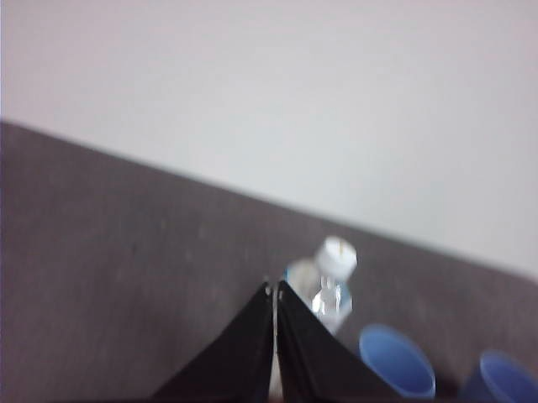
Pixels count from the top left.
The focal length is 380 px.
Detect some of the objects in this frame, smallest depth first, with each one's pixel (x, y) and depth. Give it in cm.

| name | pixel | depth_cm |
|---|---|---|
| clear plastic bottle | [319, 281] | 32.2 |
| blue cup | [392, 356] | 41.4 |
| blue cup | [498, 378] | 45.8 |

